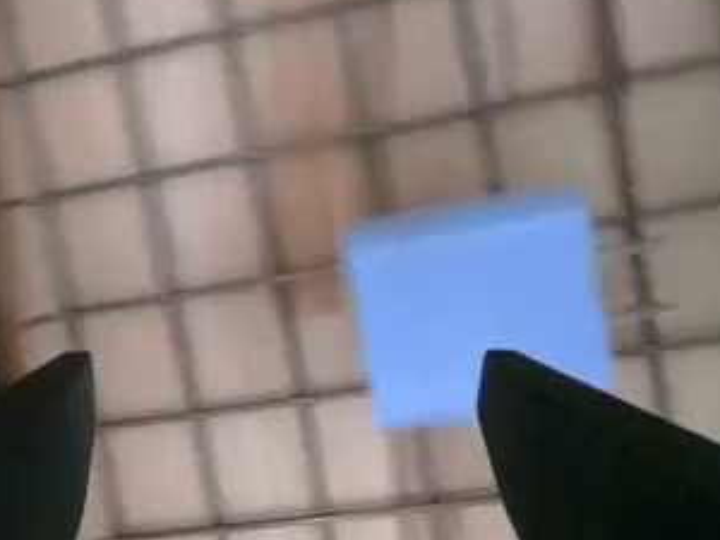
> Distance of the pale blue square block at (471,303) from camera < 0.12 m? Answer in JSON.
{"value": false}
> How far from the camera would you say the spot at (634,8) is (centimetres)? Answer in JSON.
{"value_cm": 17.1}
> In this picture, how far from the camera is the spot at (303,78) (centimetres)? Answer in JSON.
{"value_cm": 17.2}
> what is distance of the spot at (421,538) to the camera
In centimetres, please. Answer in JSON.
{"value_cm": 18.6}
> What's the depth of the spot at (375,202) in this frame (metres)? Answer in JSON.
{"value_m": 0.175}
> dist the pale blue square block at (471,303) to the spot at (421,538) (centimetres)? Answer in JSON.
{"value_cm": 6.4}
